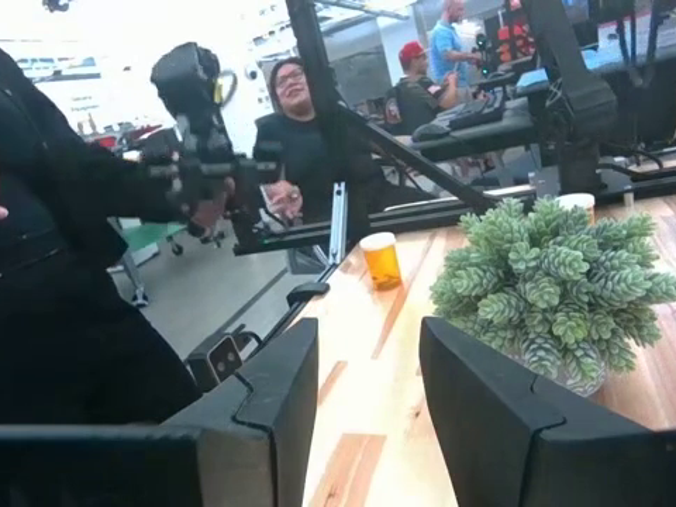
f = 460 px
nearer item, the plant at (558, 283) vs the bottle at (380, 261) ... plant
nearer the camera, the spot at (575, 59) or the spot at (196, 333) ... spot at (575, 59)
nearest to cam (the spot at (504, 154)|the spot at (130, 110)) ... spot at (504, 154)
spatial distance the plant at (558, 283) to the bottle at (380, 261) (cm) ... 33
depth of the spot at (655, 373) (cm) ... 34
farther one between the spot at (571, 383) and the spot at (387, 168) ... spot at (387, 168)
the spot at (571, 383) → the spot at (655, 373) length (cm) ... 10
